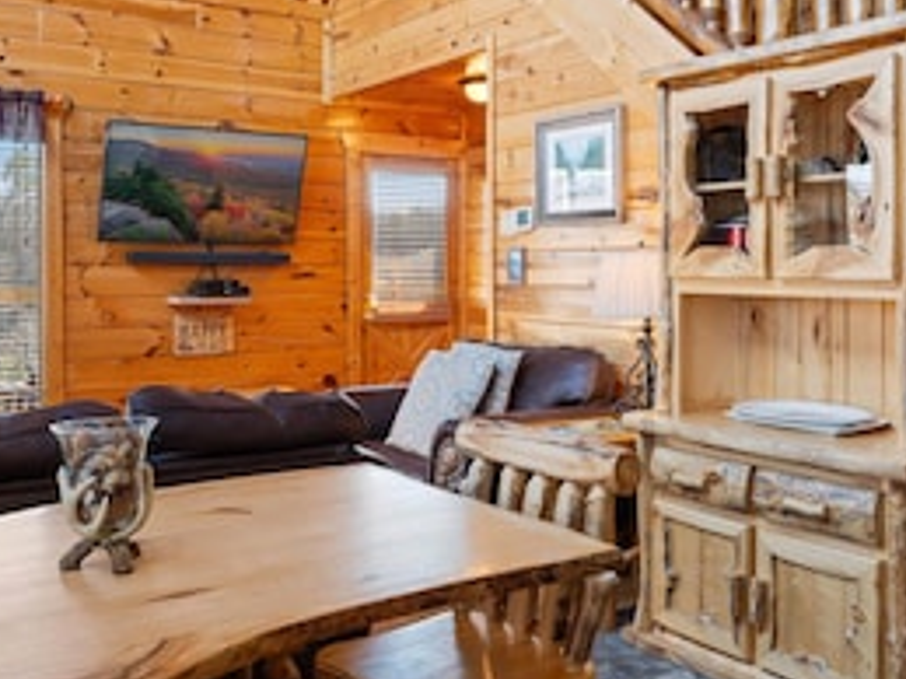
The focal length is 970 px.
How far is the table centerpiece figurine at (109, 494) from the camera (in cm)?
164.6
